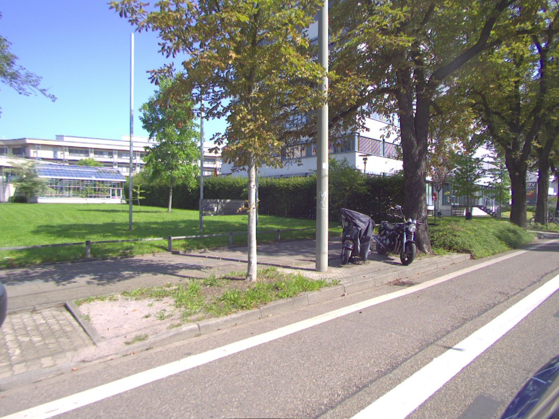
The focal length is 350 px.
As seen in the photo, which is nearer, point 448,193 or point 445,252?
point 445,252

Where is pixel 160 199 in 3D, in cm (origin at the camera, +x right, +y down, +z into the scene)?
(-1470, -119, 4210)

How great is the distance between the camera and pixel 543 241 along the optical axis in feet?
48.7

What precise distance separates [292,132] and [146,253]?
18.1ft

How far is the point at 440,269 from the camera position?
8621mm

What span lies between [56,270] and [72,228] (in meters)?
8.33

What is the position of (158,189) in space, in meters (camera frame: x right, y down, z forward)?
(-15.06, -2.44, 42.39)

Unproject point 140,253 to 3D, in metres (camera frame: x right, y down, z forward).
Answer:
(-3.58, 1.09, 8.78)

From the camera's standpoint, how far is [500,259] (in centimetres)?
1005

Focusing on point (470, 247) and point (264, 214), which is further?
point (264, 214)

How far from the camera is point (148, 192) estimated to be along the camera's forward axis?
44806 millimetres

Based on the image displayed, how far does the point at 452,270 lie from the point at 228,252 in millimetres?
5644

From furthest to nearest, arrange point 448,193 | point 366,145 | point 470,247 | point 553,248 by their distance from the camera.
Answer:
1. point 448,193
2. point 366,145
3. point 553,248
4. point 470,247

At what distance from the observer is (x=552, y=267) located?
871cm

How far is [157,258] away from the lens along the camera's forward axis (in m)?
8.37

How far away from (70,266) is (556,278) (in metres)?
10.1

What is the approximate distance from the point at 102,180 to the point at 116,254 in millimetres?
54346

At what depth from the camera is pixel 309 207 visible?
25.1 m

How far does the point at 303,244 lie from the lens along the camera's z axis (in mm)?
11740

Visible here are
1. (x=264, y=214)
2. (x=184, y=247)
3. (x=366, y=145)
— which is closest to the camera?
(x=184, y=247)

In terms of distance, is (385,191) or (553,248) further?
(385,191)

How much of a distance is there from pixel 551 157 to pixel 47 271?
106ft

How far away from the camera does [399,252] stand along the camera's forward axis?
30.8ft
